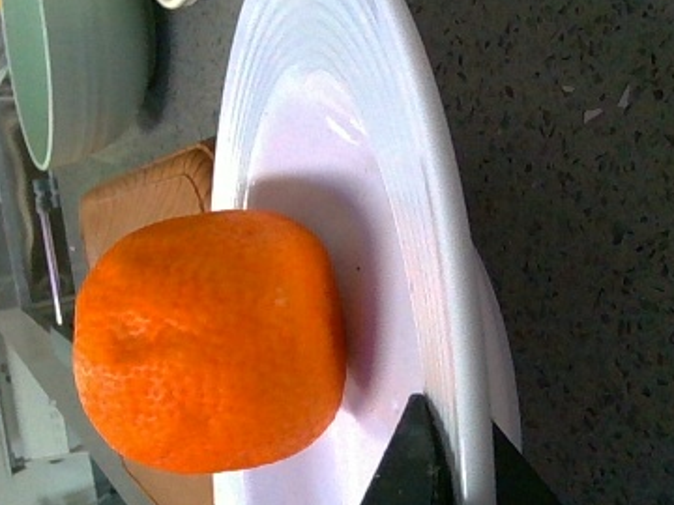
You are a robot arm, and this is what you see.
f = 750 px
What's the depth to the orange at pixel (210,341), in inches?
=> Its depth is about 6.2 in.
How about the orange at pixel (210,341), does it exceed 1 in across?
=> Yes
